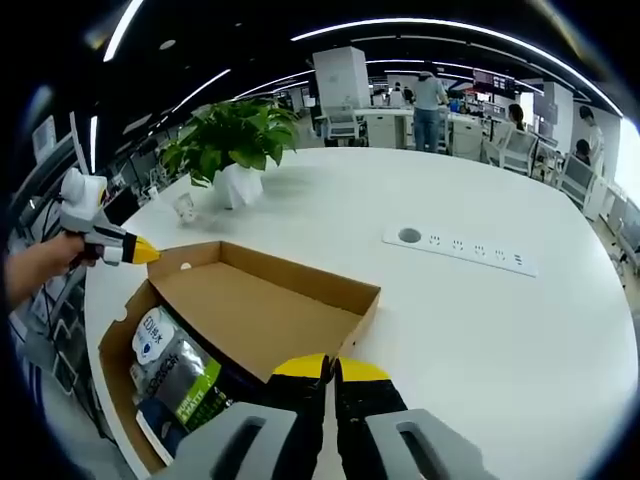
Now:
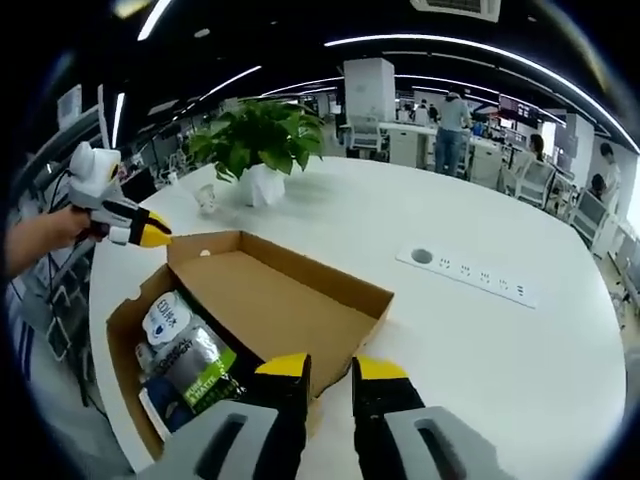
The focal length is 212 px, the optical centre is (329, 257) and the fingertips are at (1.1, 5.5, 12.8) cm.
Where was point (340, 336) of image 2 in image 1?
[326, 333]
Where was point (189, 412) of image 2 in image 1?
[182, 430]
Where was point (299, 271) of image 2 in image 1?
[281, 276]
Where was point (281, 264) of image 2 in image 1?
[262, 271]
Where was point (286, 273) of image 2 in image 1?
[268, 279]
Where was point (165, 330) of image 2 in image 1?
[152, 348]
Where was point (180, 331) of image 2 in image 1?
[165, 347]
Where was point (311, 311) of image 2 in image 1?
[295, 311]
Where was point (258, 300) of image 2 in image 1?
[239, 305]
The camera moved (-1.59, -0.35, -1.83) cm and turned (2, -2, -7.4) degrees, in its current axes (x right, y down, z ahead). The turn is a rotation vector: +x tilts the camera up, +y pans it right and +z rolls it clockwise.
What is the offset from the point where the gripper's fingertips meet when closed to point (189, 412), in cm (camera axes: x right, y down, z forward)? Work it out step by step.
In image 1: (182, 430)
Lens distortion: too large to triangulate
Estimated depth ≈ 12.0 cm
Right of the camera ≈ -12.8 cm
Down from the camera ≈ 14.1 cm
From the fingertips = (right, down, depth) − fingertips = (-12.8, 14.1, 12.0) − (1.1, 5.5, 12.8) = (-13.9, 8.6, -0.8) cm
Would the fingertips close on that exact spot? no
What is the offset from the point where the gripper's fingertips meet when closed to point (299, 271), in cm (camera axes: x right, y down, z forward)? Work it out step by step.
In image 1: (281, 276)
Lens distortion: small
Without the rotation = (281, 276) rotated by (-2, 2, 7.4) degrees = (286, 277)
Disparity in x = 286 − 299 = -13 px
Pixels from centre = 286 − 329 = -43 px
Depth = (focal length × move right − pixels from centre × move ahead) / disparity = (212 × (-1.59) − (-43) × (-1.83)) / (-13) = (-337.08 − 78.69) / (-13) = -415.77 / (-13) = 32.0 cm
Right of the camera = (x − centre x) × depth / focal length = (299 − 329) × 32.0 / 212 = -4.5 cm
Down from the camera = (y − centre y) × depth / focal length = (271 − 257) × 32.0 / 212 = 2.1 cm
From the fingertips = (right, down, depth) − fingertips = (-4.5, 2.1, 32.0) − (1.1, 5.5, 12.8) = (-5.6, -3.4, 19.2) cm
Would the fingertips close on that exact spot? no
